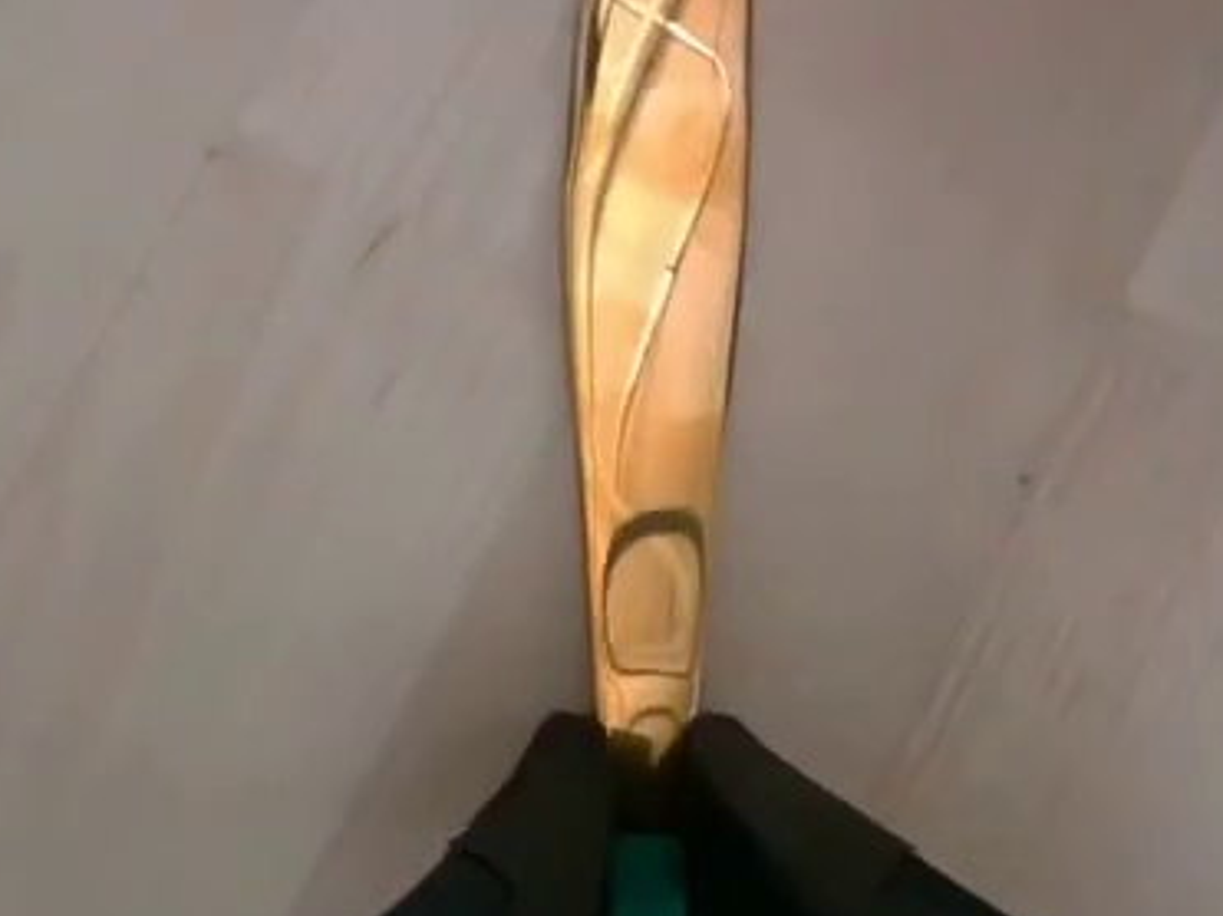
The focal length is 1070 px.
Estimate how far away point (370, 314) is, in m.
0.094
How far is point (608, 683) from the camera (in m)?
0.090
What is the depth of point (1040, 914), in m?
0.091
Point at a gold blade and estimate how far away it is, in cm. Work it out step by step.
Pixel: (657, 159)
Edge pixels: (576, 366), (727, 373)
Size in pixels = √((727 - 576)² + (373 - 366)²) = 151 px
True size ≈ 1.3 cm
Distance = focal length · true size / size in pixels = 1070 · 1.3 / 151 = 9.2 cm
